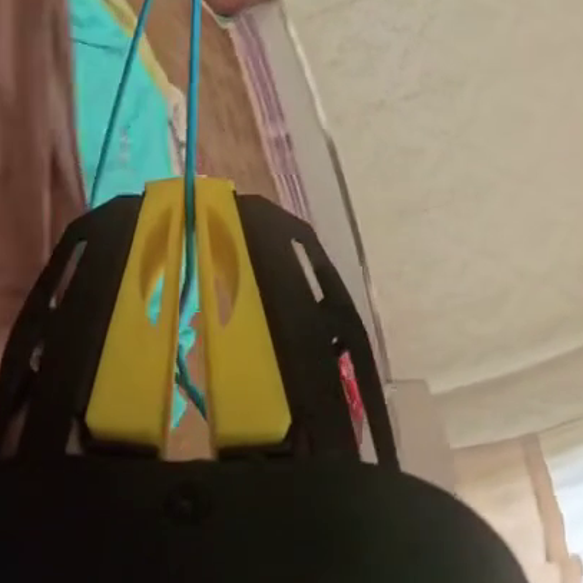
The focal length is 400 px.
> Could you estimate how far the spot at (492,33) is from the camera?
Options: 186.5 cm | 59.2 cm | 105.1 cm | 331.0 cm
186.5 cm
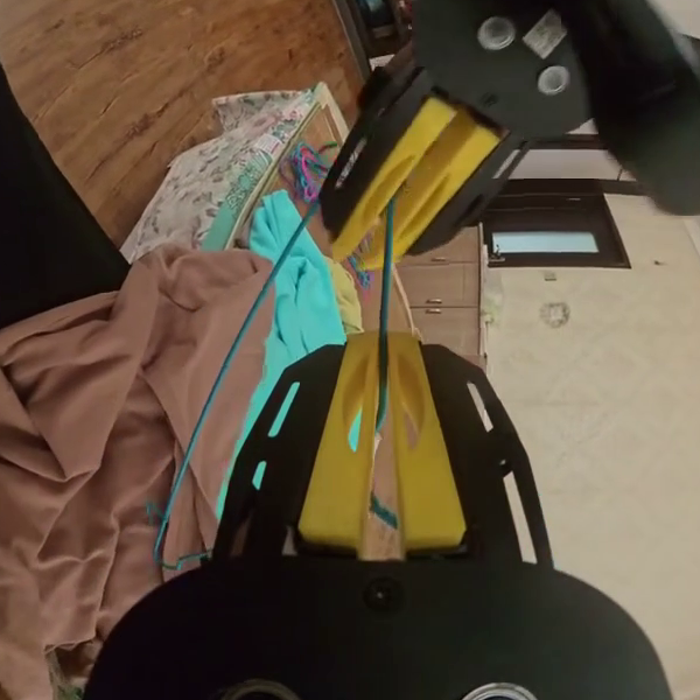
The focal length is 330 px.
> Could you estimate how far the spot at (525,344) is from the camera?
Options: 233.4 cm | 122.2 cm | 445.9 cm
233.4 cm
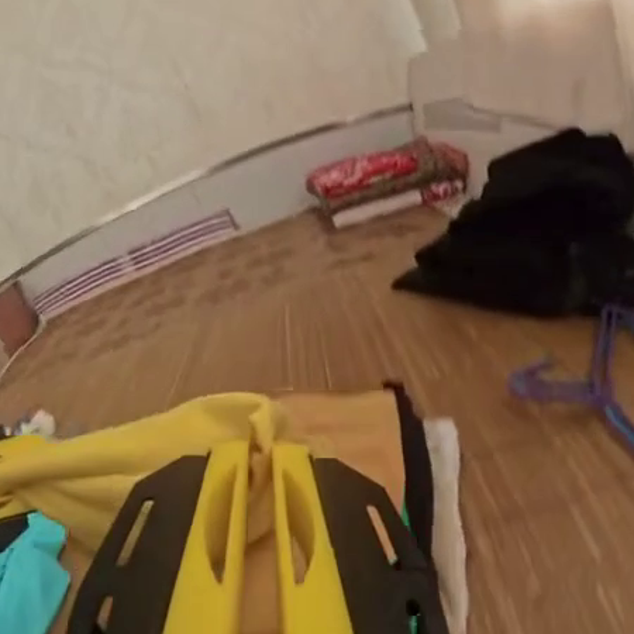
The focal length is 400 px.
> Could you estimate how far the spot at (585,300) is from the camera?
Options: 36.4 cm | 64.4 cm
64.4 cm
